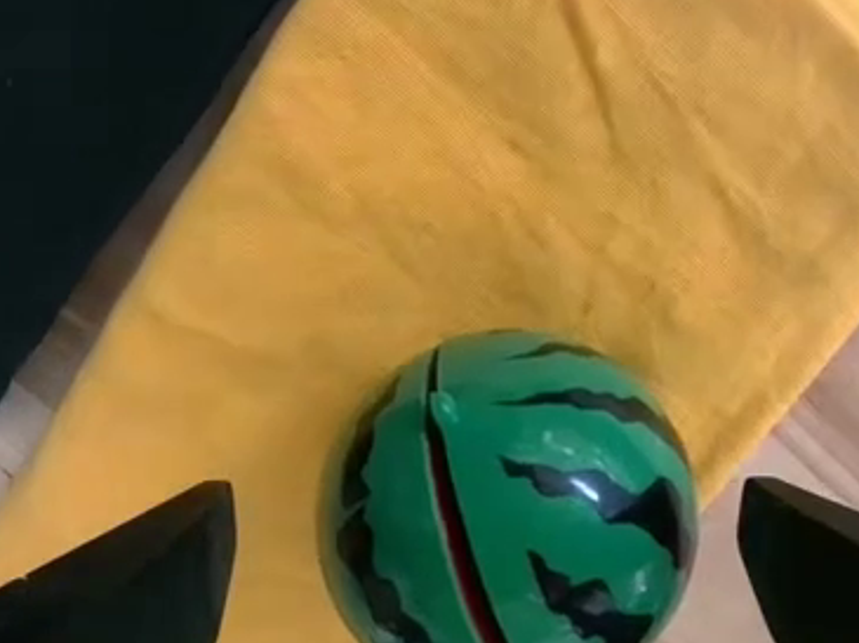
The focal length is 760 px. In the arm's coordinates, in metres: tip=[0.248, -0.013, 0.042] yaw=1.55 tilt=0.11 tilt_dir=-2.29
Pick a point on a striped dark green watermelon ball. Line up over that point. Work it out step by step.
Striped dark green watermelon ball: at (511, 524)
Spot straight below the gripper: (498, 510)
Offset right in the picture ~ 0.002 m
Offset up in the picture ~ 0.001 m
Picture right, in the arm's axes = (cos(yaw), sin(yaw)) = (cos(1.55), sin(1.55)) = (0.021, 1.000)
Picture up, in the arm's axes = (-sin(yaw), cos(yaw)) = (-1.000, 0.021)
Move = offset right * picture right + offset up * picture up = 0.002 * (0.021, 1.000) + 0.001 * (-1.000, 0.021) = (-0.001, 0.002) m
New position = tip + move = (0.248, -0.013) + (-0.001, 0.002) = (0.247, -0.011) m
Distance to move = sqrt((-0.001)**2 + 0.002**2) = 0.002 m
Lined up to begin with (within 0.02 m)? 0.002 < 0.02, so yes
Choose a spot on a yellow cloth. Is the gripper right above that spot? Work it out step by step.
Yellow cloth: at (622, 151)
Spot straight below the gripper: (498, 510)
Offset right in the picture ~ 0.021 m
Offset up in the picture ~ 0.049 m
Picture right, in the arm's axes = (cos(yaw), sin(yaw)) = (cos(1.55), sin(1.55)) = (0.021, 1.000)
Picture up, in the arm's axes = (-sin(yaw), cos(yaw)) = (-1.000, 0.021)
Move = offset right * picture right + offset up * picture up = 0.021 * (0.021, 1.000) + 0.049 * (-1.000, 0.021) = (-0.049, 0.022) m
New position = tip + move = (0.248, -0.013) + (-0.049, 0.022) = (0.199, 0.009) m
Distance to move = sqrt((-0.049)**2 + 0.022**2) = 0.054 m
Lined up (within 0.02 m)? 0.054 >= 0.02, so no
